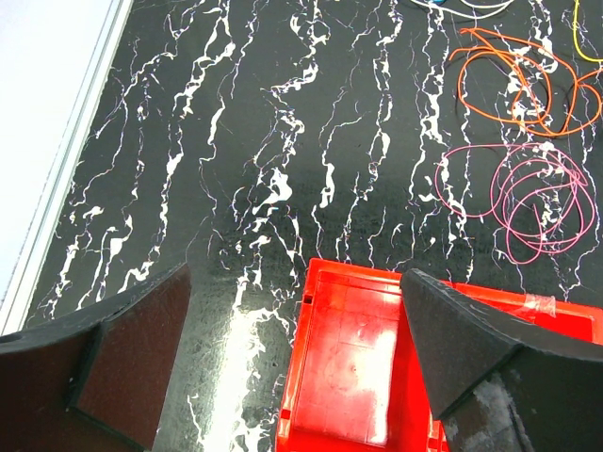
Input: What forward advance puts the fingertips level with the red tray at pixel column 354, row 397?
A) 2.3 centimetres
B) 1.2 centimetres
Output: A
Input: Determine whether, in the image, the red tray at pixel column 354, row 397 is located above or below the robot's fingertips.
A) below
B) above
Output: A
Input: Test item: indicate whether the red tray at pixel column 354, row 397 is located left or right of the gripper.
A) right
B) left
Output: A
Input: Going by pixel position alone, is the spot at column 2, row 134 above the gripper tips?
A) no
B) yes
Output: B
